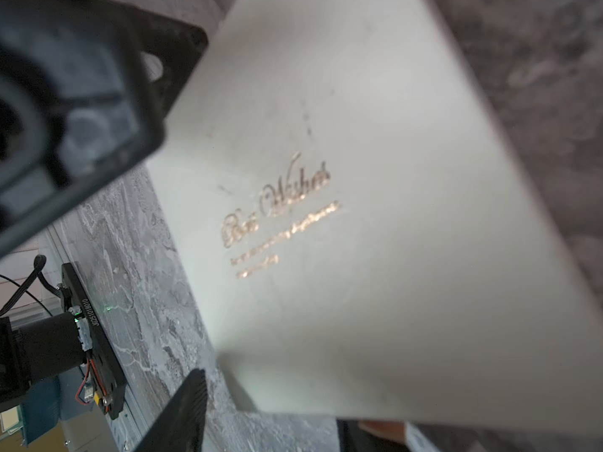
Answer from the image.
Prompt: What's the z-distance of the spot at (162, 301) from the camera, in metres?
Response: Somewhere near 0.195 m.

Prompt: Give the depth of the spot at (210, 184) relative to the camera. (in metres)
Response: 0.081 m.

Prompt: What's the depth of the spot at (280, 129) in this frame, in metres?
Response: It's roughly 0.065 m from the lens.

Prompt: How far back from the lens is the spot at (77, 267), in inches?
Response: 13.1 in or so.

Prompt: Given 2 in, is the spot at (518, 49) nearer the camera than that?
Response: no

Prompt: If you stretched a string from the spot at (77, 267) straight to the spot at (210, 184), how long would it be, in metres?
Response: It comes to 0.366 m.

